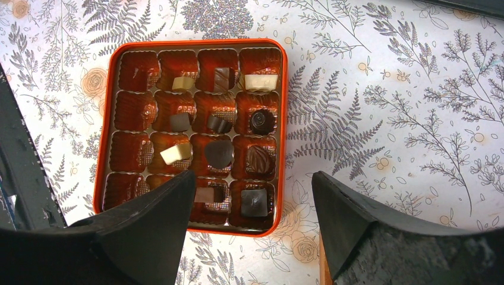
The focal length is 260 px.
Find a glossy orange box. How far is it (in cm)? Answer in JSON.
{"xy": [142, 101], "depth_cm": 29.4}
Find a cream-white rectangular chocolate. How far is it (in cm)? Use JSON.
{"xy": [177, 152], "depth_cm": 26.6}
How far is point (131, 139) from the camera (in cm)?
27.9
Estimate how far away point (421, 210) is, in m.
0.258
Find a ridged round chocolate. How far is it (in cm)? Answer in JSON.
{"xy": [260, 160], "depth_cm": 27.3}
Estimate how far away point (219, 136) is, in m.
0.271
